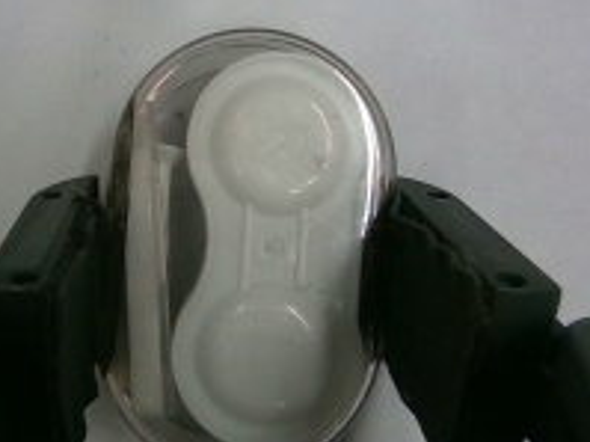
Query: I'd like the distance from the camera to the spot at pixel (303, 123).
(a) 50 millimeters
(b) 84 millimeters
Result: (b)
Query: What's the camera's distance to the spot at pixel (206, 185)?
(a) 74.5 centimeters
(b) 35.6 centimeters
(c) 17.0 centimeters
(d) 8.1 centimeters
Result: (d)
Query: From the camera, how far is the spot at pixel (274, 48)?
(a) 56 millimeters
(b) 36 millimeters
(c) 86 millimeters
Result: (c)
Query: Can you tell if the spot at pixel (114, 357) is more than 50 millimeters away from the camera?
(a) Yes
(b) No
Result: (a)
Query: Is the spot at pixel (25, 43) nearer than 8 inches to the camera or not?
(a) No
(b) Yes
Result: (b)
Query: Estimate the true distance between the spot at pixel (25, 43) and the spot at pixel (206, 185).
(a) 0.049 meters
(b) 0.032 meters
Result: (a)
